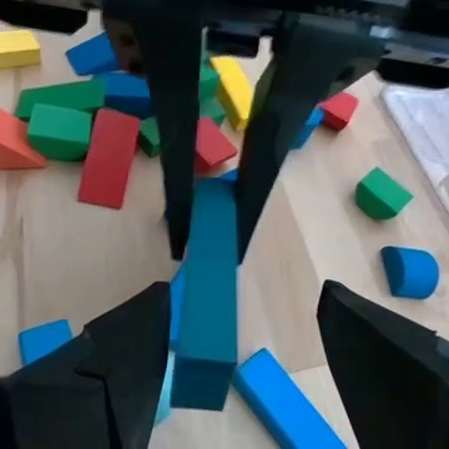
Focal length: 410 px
- the blue block at pixel column 410, row 263 L/R: Right.
- measured depth of the blue block at pixel column 410, row 263: 28.6 cm.
